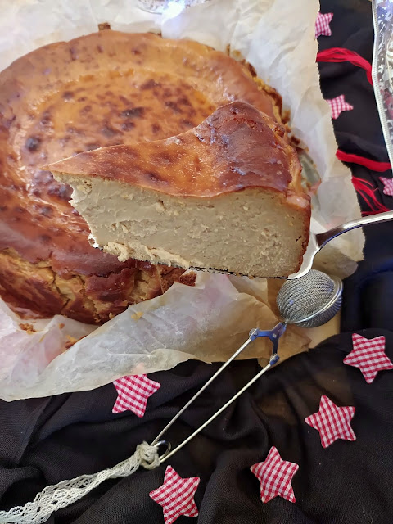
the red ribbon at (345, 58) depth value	18.7 inches.
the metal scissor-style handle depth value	14.6 inches.
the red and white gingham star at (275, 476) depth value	13.3 inches.
